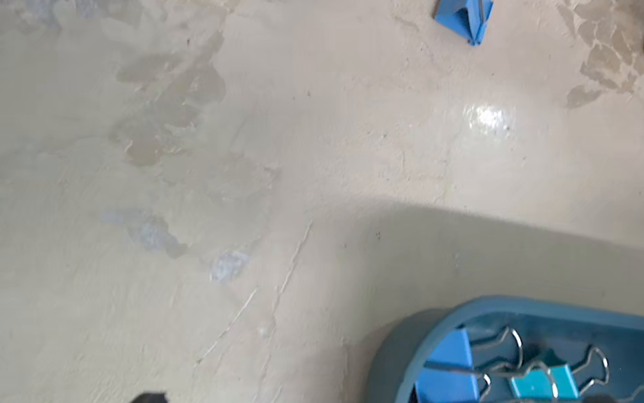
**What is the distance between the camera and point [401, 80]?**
roughly 24.8cm

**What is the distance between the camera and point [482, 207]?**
roughly 25.2cm

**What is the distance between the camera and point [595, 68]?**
roughly 28.2cm

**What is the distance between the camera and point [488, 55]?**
roughly 26.4cm

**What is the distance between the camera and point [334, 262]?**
roughly 23.0cm

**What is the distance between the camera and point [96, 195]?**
roughly 21.1cm

